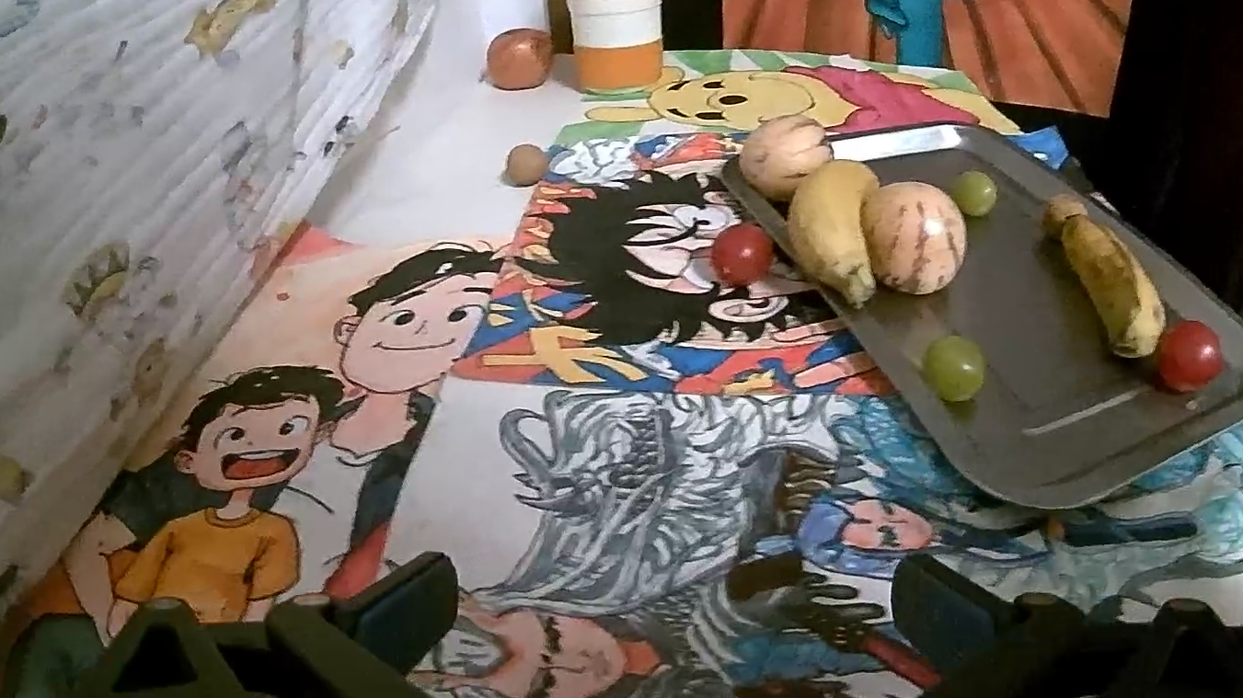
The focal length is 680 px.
<question>Not the length, the width: how wide is the red tomato near x=742, y=256?
1. 3cm 2. 1cm</question>
<answer>1. 3cm</answer>
<question>Who is nearer to the camera, the grey metal tray near x=1069, y=422 or the red tomato near x=742, y=256?
1. the grey metal tray 2. the red tomato</question>
<answer>1. the grey metal tray</answer>
